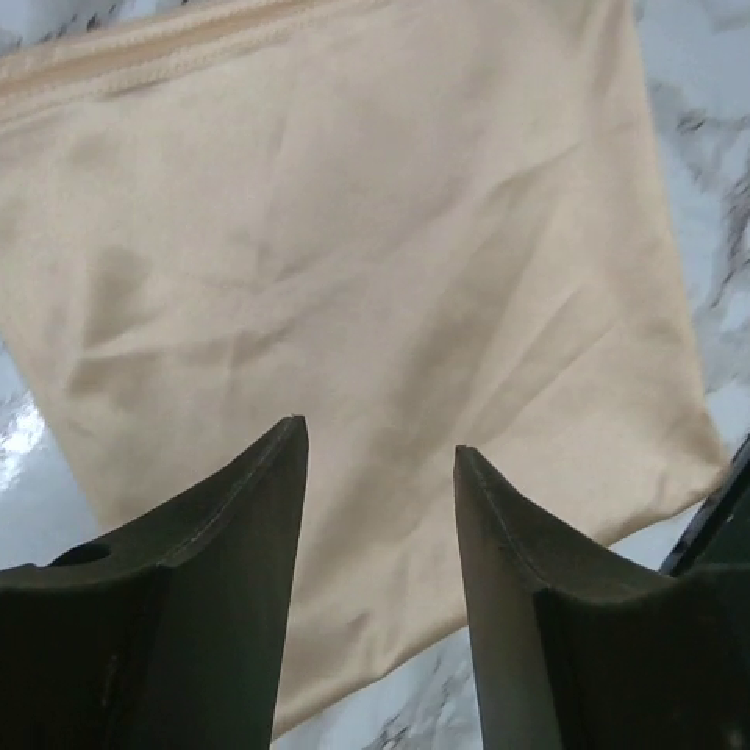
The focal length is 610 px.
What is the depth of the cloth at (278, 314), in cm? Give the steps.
True size ≈ 25.8 cm
Edges: (58, 438), (648, 109)
Size in pixels = √((648 - 58)² + (438 - 109)²) = 676 px
Depth = focal length × true size / size in pixels = 610 × 25.8 / 676 = 23.3 cm
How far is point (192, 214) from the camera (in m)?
0.208
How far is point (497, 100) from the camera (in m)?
0.230
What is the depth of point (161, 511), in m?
0.099
